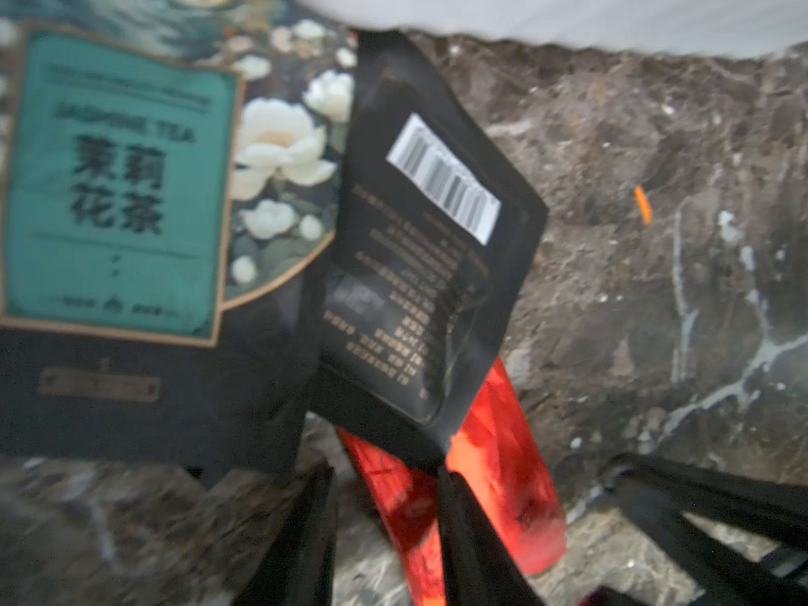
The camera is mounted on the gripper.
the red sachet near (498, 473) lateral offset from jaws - 3 cm to the right
